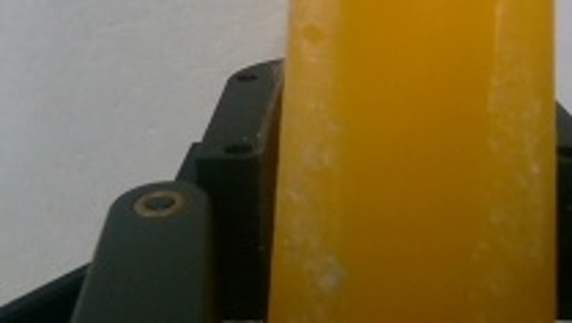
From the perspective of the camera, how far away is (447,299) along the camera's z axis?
0.07 m

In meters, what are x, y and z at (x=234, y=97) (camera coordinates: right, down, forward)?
(-0.008, -0.011, 0.101)

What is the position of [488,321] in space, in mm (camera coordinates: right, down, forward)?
(24, 19, 68)

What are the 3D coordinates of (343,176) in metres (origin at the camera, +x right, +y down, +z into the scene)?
(0.007, 0.002, 0.072)

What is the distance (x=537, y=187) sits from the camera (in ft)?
0.23

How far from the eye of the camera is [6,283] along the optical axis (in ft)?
0.41

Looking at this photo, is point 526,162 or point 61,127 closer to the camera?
point 526,162

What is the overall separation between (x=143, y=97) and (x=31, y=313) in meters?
0.06

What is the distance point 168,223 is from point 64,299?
0.02 meters

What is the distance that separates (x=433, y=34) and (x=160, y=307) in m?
0.04

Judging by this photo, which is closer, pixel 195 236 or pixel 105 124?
pixel 195 236

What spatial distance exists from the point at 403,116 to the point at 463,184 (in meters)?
0.01

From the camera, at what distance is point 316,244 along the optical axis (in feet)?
0.23

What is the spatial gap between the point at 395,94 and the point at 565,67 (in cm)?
7.7

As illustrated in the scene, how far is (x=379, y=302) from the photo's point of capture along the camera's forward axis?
7.0cm

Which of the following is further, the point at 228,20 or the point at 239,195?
the point at 228,20

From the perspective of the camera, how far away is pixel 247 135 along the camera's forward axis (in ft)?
0.29

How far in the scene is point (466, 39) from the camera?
0.230ft

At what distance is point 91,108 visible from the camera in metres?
0.13

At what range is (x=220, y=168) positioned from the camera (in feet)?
0.27

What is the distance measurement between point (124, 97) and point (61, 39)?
1.9 cm
